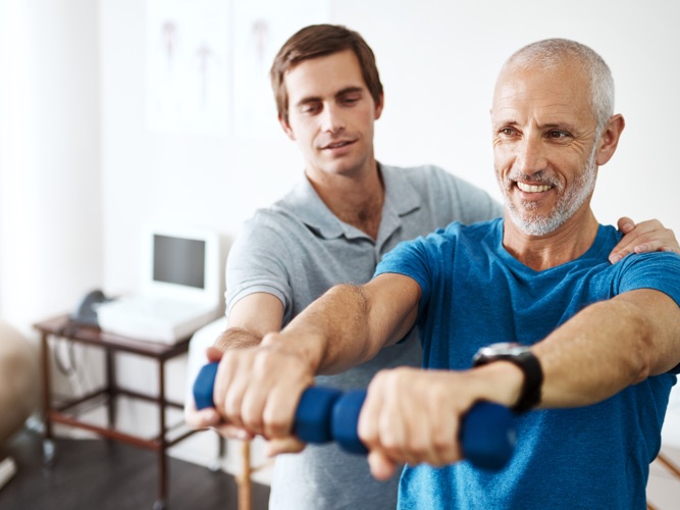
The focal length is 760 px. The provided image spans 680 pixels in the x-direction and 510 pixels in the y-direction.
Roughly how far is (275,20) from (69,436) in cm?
232

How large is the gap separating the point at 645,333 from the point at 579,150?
34 cm

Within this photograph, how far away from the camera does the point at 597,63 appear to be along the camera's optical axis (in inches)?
46.0

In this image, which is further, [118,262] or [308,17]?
[118,262]

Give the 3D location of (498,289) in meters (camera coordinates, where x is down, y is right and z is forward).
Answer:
(0.06, 0.26, 1.24)

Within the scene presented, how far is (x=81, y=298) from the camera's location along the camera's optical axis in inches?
143

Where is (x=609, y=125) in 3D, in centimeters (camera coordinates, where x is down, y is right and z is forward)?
(-21, 43, 123)

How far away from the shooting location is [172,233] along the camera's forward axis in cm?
352

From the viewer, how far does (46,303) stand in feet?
12.4

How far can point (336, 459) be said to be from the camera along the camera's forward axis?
1.57m

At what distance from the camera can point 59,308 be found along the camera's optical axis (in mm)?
3783

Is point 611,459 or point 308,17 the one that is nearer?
point 611,459

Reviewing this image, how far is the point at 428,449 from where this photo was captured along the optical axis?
2.34 feet

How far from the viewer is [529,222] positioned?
48.2 inches

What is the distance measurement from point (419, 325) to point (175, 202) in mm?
2526

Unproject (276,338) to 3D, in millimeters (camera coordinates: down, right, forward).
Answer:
(100, -76, 914)

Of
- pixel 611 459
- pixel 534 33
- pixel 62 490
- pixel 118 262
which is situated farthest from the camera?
pixel 118 262

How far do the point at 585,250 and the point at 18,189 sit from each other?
3179 millimetres

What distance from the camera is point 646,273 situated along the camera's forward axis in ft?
3.59

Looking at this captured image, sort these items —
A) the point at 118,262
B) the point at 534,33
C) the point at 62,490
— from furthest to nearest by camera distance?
the point at 118,262 > the point at 62,490 > the point at 534,33

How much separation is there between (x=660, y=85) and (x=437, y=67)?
80cm

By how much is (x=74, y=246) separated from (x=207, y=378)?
10.4 ft

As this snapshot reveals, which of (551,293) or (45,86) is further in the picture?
(45,86)
